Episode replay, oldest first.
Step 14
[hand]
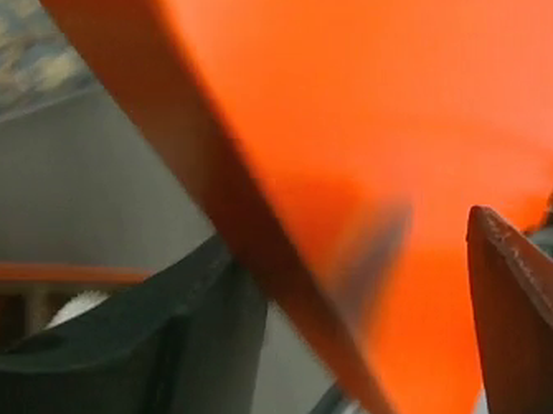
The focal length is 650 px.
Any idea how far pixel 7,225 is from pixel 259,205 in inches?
Roughly 15 inches
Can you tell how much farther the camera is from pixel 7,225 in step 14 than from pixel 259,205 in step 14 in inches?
Roughly 13 inches
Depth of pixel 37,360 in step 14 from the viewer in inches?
Roughly 3 inches
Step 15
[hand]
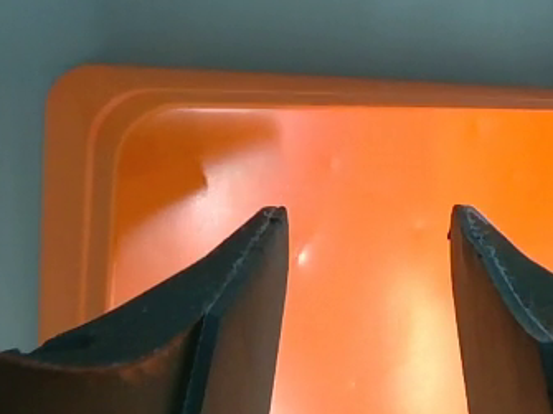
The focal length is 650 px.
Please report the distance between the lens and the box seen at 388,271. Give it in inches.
Roughly 8 inches
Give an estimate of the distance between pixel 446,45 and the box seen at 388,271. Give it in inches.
Roughly 5 inches
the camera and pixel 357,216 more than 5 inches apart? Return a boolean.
True
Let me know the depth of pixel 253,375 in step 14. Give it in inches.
Roughly 5 inches
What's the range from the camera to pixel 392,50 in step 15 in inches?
Roughly 11 inches
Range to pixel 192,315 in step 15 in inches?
Roughly 3 inches
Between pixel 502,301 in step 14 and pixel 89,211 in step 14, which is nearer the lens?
Pixel 502,301 in step 14
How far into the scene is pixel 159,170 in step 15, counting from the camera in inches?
Roughly 6 inches
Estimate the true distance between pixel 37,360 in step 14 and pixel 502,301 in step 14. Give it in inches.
Roughly 3 inches
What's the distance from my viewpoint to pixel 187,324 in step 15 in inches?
Roughly 3 inches
